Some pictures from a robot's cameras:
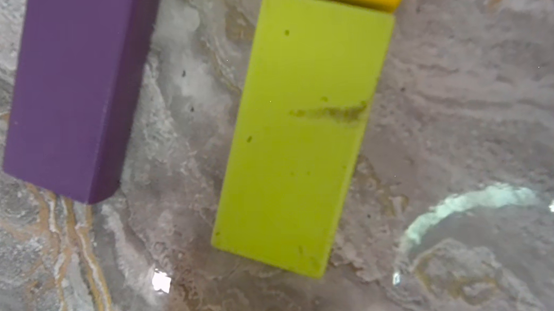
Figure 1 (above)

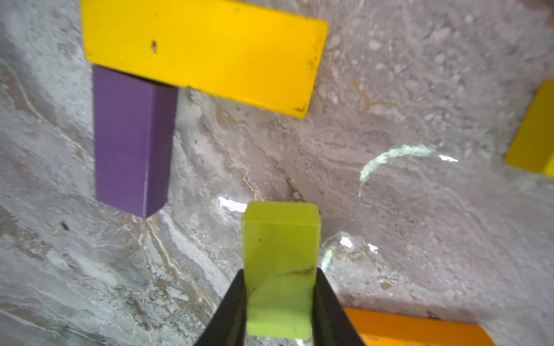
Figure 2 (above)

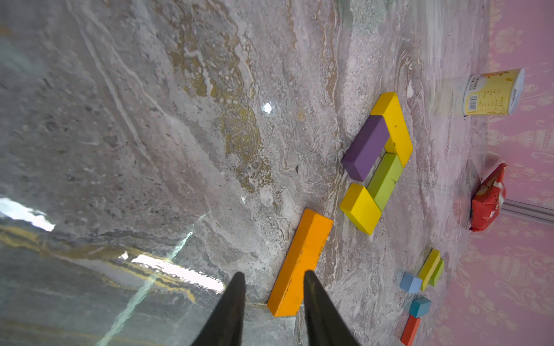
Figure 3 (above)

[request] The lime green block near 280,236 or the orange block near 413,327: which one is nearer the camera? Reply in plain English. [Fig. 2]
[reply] That's the lime green block.
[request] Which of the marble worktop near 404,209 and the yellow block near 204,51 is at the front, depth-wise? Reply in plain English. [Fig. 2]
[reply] I'd say the yellow block.
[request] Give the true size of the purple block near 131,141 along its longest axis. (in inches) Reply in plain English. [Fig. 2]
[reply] Approximately 2.3 inches.
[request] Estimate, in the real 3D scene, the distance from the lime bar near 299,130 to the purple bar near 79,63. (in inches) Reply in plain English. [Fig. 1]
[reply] Somewhere around 2.3 inches.
